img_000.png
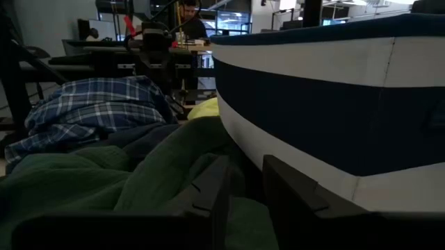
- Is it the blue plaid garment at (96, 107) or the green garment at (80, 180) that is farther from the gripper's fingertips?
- The blue plaid garment
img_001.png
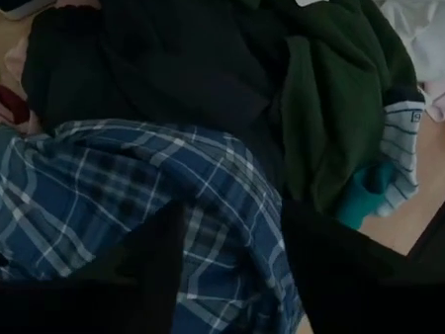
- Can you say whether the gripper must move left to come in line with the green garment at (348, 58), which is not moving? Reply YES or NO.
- NO
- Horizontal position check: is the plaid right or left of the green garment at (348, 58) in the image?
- Left
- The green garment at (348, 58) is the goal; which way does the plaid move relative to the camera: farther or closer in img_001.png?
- Farther
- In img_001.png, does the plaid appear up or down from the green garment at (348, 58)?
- Down
